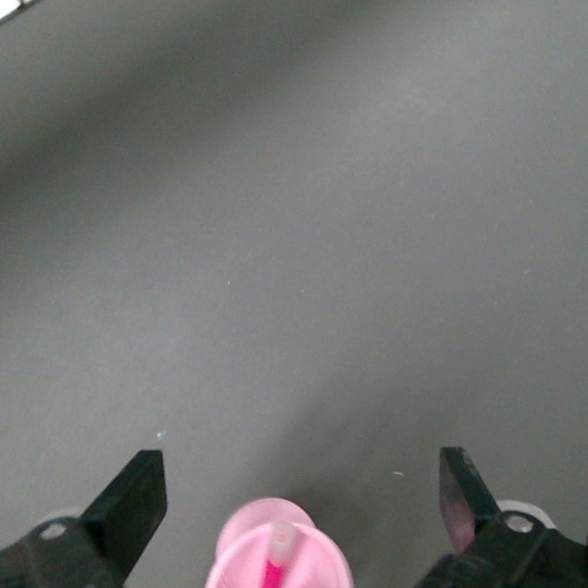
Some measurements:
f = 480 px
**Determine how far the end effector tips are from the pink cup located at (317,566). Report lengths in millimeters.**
188

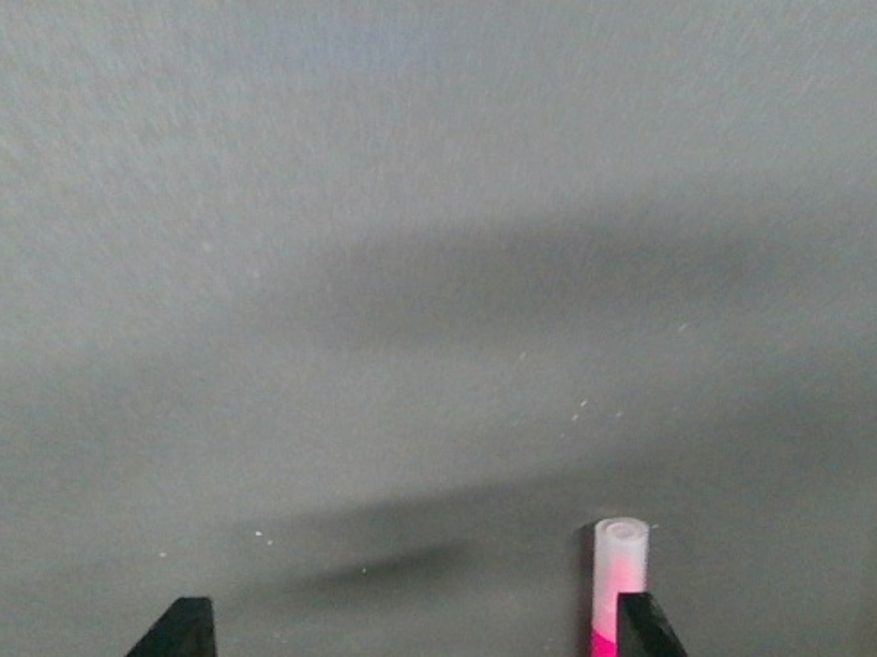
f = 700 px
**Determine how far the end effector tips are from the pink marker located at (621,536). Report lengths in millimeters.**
77

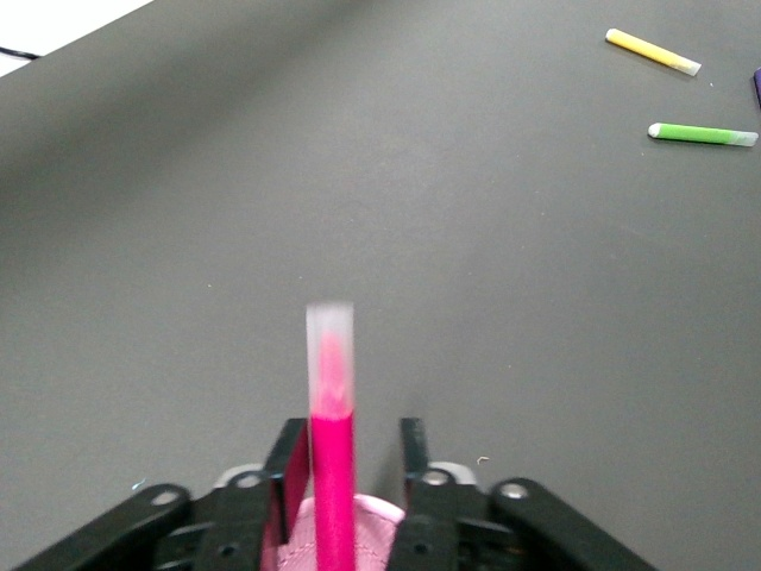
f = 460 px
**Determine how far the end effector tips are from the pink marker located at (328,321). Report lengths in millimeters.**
156

